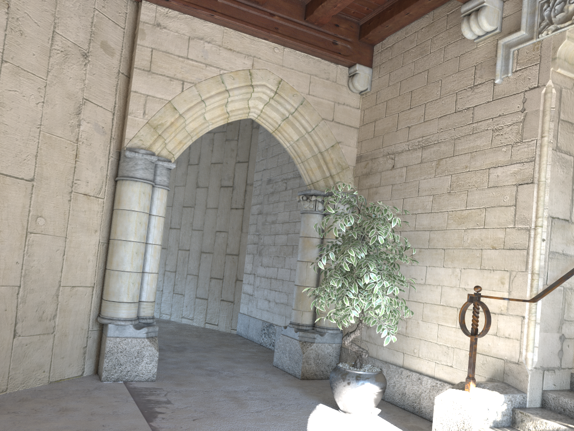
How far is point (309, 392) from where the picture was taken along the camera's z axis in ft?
13.1

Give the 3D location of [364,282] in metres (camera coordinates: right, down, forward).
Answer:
(0.49, 0.28, 3.16)

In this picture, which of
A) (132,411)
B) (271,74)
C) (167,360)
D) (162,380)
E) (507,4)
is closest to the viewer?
(132,411)

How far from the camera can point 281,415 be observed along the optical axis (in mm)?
3297

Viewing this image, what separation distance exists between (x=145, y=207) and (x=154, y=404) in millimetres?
1476

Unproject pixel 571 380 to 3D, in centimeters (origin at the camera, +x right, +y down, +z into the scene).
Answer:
(175, 87, 305)

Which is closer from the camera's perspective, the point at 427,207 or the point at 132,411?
the point at 132,411

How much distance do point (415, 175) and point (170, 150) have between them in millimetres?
2018

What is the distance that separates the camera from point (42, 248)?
334cm

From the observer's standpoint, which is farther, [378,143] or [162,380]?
[378,143]

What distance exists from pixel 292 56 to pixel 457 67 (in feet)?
4.88

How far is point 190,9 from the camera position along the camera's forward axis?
397 centimetres

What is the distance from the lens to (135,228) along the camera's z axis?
3.78m

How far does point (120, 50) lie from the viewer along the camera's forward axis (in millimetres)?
3891

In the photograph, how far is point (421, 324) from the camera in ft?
12.2

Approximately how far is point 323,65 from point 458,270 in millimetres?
2335

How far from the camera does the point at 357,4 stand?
14.3 ft

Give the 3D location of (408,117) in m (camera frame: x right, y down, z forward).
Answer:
(1.02, -1.01, 4.15)

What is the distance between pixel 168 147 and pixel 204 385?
194 centimetres

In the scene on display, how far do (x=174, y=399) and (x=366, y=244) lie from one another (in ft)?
5.57

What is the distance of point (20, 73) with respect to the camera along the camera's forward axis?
3.09 metres

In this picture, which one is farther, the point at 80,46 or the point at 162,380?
the point at 162,380

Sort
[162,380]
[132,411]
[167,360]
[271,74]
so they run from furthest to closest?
[167,360] → [271,74] → [162,380] → [132,411]
